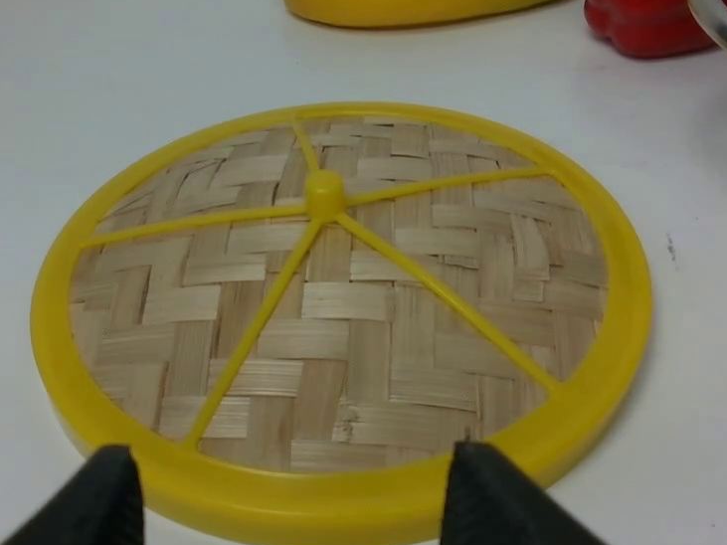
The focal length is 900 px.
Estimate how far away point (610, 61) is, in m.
0.438
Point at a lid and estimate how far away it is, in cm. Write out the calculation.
Position in the image: (342, 290)
Edges: (32, 326), (647, 326)
Apparent size = 647 − 32 = 615 px
Real size ≈ 20.2 cm
Depth = focal length × real size / apparent size = 900 × 20.2 / 615 = 29.6 cm
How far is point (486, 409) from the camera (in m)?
0.266
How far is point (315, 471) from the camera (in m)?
0.254
